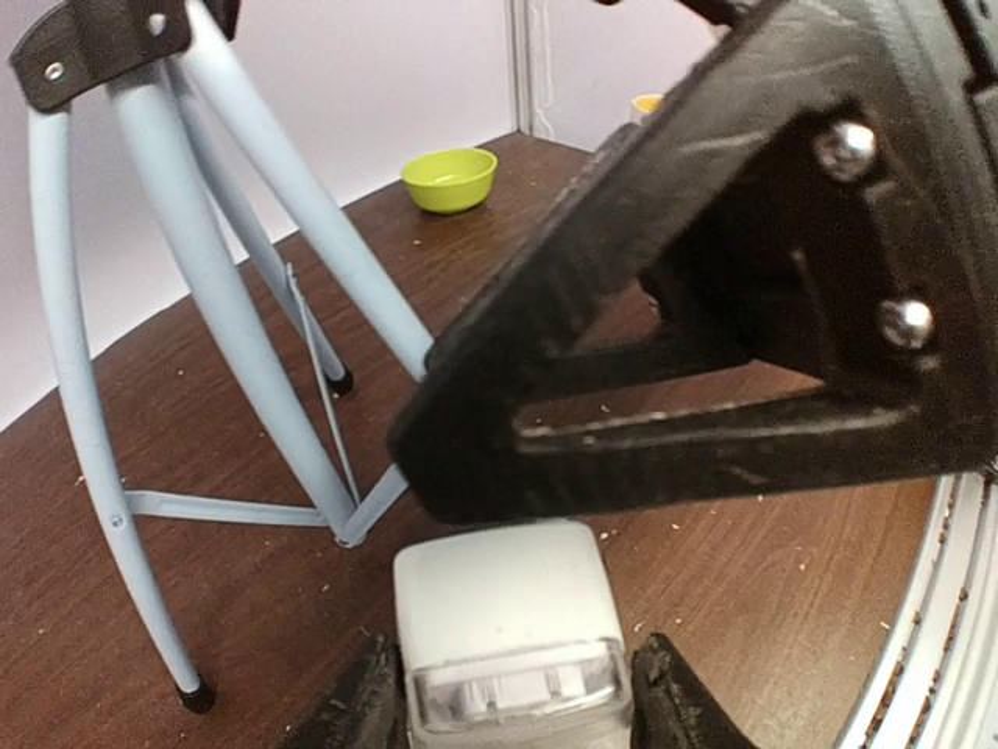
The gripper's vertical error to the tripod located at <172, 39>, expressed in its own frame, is 12.8 centimetres up.
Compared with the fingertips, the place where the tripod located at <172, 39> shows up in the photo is higher.
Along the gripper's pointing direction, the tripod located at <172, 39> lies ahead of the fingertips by 5.6 centimetres.
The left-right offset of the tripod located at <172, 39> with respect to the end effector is 8.7 centimetres to the left.
